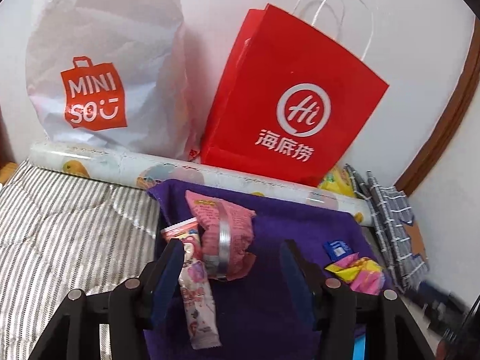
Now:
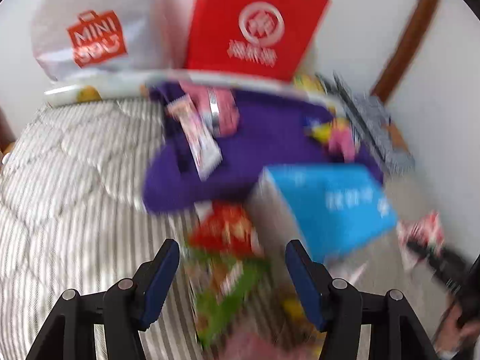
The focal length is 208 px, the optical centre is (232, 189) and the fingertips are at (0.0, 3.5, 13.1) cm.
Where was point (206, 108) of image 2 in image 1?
[213, 245]
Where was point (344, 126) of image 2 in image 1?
[375, 268]
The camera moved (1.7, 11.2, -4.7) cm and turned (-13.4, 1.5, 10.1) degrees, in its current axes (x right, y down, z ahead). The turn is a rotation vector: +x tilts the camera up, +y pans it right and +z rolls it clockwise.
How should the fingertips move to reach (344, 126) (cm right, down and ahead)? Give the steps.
Same point in image 1: (375, 268)
Lens distortion: too large to triangulate
Estimated depth ~ 26.5 cm
Right of the camera ~ 16.6 cm
Down from the camera ~ -9.4 cm
From the fingertips = (right, down, depth) - fingertips = (16.6, -9.4, 26.5) - (0.0, 3.5, 13.1) = (16.6, -12.9, 13.4) cm
Between the fingers? no
